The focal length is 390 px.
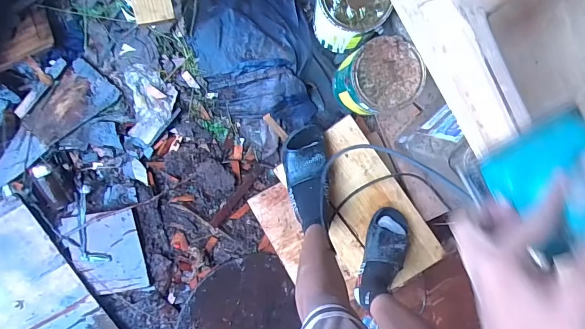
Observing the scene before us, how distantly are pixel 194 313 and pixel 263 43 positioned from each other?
2.448 ft

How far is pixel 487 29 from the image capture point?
33.4cm

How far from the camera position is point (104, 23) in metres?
0.96

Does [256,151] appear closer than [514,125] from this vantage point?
No

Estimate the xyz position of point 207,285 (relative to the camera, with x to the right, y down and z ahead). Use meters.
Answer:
(-0.237, 0.338, 1.096)

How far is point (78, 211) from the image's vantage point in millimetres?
1032

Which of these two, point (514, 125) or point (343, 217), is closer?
point (514, 125)

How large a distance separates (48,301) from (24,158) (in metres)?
0.38

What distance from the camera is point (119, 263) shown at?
3.424 ft

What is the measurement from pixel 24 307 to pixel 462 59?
3.945ft

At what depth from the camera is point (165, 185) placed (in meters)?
1.04

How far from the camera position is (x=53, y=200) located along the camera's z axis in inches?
40.15

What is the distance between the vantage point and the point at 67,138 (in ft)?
3.29

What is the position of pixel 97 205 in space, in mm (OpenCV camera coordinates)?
(-506, 106, 1023)

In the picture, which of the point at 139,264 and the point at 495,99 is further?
the point at 139,264

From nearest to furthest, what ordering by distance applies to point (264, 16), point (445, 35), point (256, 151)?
1. point (445, 35)
2. point (264, 16)
3. point (256, 151)

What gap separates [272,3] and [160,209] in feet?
1.96

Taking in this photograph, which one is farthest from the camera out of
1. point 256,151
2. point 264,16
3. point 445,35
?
point 256,151

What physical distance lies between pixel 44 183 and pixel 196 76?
18.62 inches

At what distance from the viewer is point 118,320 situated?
3.528 feet

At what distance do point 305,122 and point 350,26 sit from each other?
281mm

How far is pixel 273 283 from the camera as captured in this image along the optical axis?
3.685 ft

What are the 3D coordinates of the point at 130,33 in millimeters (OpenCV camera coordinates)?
(-397, -322, 968)
